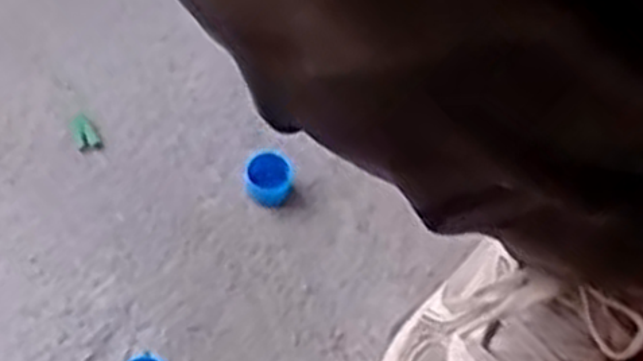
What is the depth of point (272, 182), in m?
0.652
